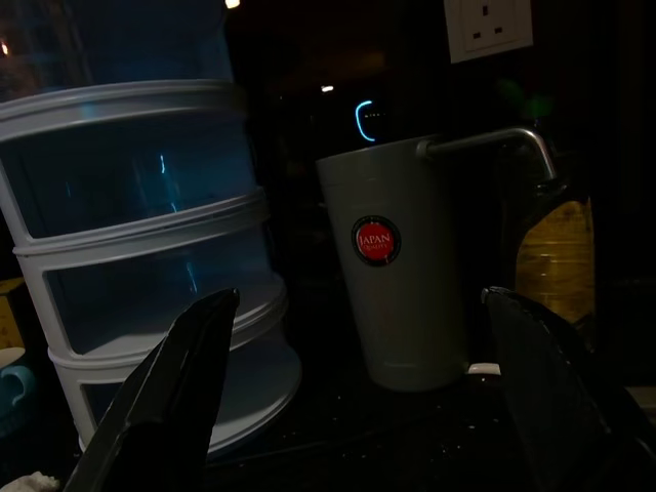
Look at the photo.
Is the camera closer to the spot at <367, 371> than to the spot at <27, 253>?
no
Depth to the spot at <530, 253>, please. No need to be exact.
0.40 meters
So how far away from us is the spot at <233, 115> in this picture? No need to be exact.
0.38 meters
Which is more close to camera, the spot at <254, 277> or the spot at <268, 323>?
the spot at <268, 323>
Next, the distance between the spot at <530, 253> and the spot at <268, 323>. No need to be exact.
0.26 meters
